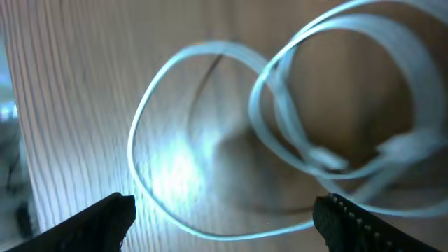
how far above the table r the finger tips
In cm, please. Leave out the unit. 6
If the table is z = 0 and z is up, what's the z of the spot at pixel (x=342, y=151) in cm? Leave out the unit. 0
